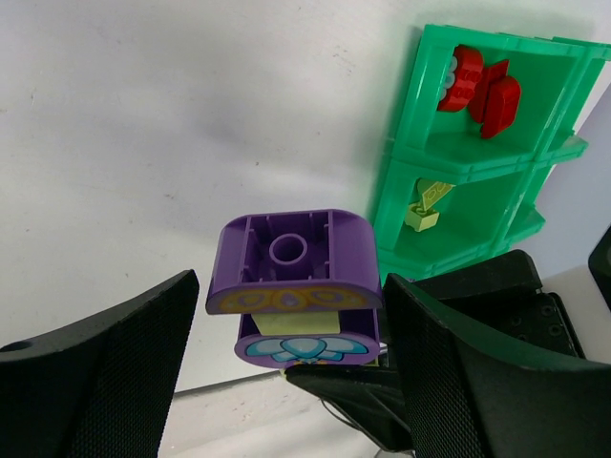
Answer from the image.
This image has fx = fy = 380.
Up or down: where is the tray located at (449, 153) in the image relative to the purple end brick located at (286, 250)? up
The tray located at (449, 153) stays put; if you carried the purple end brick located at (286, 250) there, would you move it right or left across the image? right
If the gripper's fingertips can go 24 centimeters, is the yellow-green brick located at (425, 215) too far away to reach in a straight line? Yep
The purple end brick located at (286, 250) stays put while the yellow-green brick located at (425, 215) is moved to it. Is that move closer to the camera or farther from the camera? closer
